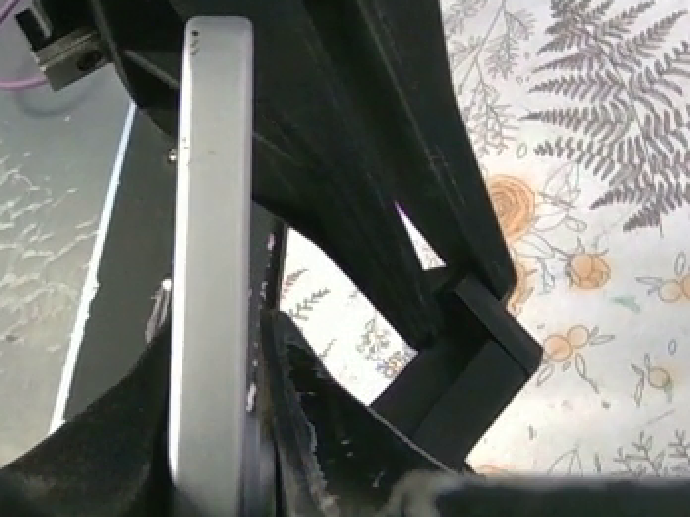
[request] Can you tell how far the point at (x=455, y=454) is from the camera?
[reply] About 0.150 meters from the camera.
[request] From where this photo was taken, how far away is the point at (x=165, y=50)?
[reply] It's roughly 0.158 meters from the lens.
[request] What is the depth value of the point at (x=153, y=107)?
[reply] Around 0.174 meters.
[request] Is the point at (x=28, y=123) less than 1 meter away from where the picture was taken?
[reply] Yes
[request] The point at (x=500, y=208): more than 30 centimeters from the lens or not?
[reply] Yes
